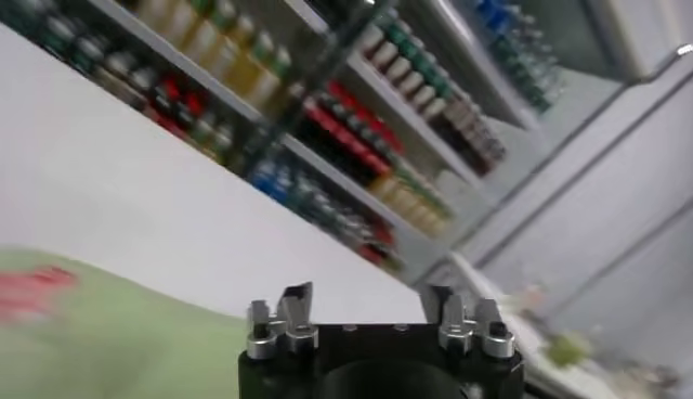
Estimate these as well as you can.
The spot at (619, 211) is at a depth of 271 cm.
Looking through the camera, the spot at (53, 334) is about 20 cm away.
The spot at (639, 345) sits 326 cm from the camera.
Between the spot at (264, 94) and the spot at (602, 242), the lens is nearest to the spot at (264, 94).
